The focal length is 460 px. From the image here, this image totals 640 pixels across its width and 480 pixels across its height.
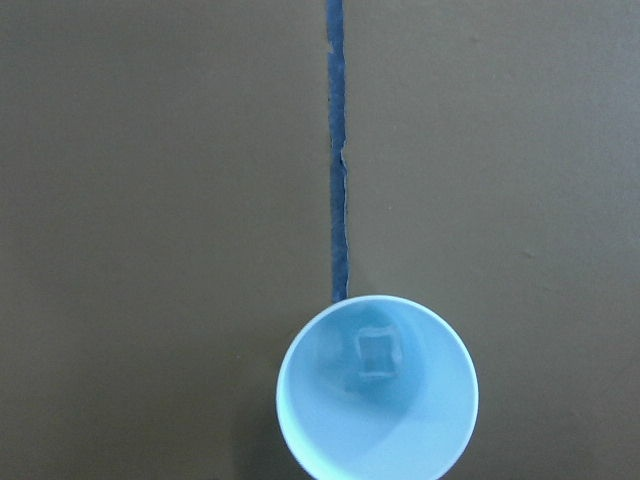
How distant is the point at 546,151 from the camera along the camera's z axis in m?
0.261

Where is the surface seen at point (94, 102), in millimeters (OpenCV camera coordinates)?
(-126, -76, 257)

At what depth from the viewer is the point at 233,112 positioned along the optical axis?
25.8 centimetres

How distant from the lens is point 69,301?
25.5 centimetres

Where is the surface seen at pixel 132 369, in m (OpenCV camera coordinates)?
(-0.104, 0.072, 0.255)

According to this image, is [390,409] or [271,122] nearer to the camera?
[390,409]

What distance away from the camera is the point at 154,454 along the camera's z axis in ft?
0.833

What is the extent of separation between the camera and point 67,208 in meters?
0.256

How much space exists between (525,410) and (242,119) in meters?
0.227

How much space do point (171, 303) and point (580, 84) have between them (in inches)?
10.28

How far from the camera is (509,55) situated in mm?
261

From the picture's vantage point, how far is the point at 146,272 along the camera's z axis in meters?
0.256

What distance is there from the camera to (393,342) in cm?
24.3

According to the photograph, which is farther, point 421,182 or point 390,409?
point 421,182

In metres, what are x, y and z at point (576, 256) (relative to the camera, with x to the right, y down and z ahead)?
(0.144, 0.010, 0.260)

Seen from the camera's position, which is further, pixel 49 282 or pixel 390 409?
pixel 49 282

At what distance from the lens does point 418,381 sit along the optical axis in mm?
227

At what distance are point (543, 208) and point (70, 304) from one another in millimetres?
269

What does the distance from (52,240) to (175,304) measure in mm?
77

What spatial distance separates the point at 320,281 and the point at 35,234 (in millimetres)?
160

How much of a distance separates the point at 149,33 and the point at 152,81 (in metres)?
0.027
